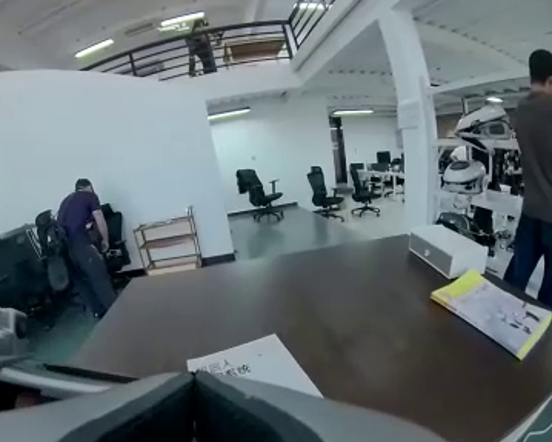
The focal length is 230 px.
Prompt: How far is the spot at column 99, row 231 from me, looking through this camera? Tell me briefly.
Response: Looks like 1.63 m.

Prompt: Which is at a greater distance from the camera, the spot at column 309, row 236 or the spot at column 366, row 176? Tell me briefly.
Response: the spot at column 366, row 176

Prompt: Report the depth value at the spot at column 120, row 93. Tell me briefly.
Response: Roughly 2.16 m from the viewpoint.

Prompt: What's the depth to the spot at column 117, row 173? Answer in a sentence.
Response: The depth is 2.26 m.

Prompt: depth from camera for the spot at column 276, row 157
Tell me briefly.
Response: Maybe 5.14 m.

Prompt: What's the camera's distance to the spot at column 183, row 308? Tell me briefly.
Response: Roughly 0.57 m.

